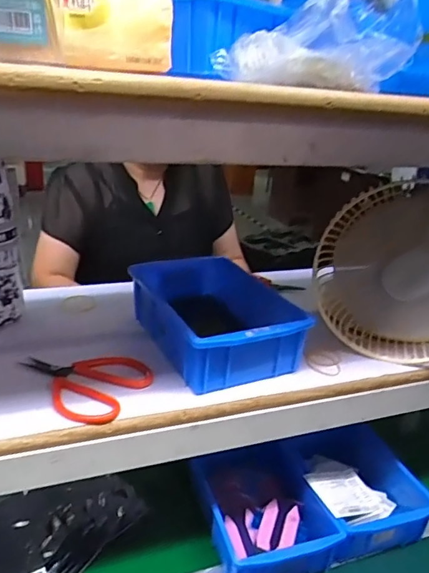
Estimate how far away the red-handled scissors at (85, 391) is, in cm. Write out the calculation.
Edge pixels: (19, 364), (144, 363)
Actual size across the line of sight ≈ 11.8 cm
Size in pixels = sqrt((144 - 19)^2 + (364 - 363)^2) = 125 px
Focal length ≈ 490 px
Distance = focal length * actual size / size in pixels = 490 * 11.8 / 125 = 46.3 cm
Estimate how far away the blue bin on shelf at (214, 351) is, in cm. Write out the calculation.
Edge pixels: (136, 319), (314, 319)
Actual size across the line of sight ≈ 19.5 cm
Size in pixels = 314 - 136 = 178 px
Distance = focal length * actual size / size in pixels = 490 * 19.5 / 178 = 53.7 cm
